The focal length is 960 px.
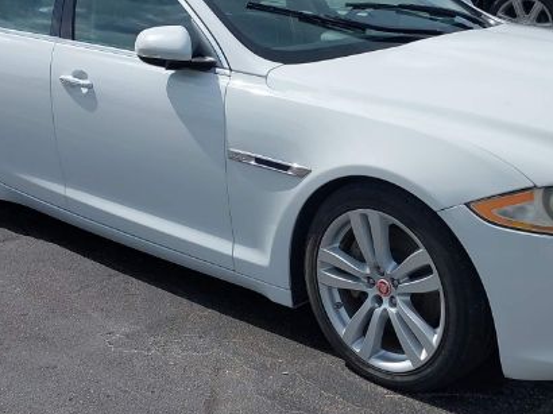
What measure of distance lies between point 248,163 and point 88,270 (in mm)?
1409

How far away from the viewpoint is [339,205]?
10.6ft

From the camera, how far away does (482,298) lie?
9.67 ft

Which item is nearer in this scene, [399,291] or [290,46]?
[399,291]

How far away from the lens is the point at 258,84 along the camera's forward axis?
11.5 ft

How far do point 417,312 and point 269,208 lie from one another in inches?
26.2

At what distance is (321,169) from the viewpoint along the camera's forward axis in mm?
3223

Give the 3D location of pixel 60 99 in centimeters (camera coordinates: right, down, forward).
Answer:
(-96, -48, 431)

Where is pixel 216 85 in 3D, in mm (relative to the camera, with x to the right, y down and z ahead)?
(-226, -459, 3623)

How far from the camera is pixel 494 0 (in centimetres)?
886

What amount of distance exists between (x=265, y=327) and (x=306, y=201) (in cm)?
74

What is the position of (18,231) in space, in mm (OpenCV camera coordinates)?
(-1368, 125, 5195)

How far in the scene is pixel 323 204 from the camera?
3.30m

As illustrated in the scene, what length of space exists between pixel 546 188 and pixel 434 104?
518 millimetres

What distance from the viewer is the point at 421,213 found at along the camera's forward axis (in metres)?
2.98

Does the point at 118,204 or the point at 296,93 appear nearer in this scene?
the point at 296,93

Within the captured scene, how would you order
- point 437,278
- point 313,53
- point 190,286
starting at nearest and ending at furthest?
point 437,278
point 313,53
point 190,286

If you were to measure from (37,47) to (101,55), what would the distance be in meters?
0.50

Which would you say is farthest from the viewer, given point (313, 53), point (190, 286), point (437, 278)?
point (190, 286)

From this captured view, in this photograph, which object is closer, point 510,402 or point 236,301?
point 510,402

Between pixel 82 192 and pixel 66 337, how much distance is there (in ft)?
2.42

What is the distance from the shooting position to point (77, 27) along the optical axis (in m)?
4.37

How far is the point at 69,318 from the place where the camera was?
159 inches
